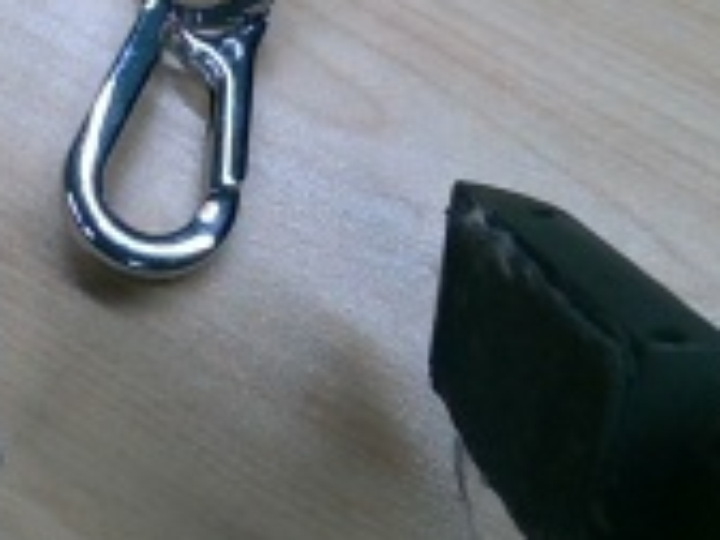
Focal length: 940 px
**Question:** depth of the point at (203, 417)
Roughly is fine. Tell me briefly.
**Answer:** Depth: 11 cm.

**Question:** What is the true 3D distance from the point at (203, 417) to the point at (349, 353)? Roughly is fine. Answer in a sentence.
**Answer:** It comes to 2 cm.

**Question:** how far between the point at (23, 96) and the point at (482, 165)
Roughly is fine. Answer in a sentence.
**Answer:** They're about 6 cm apart.

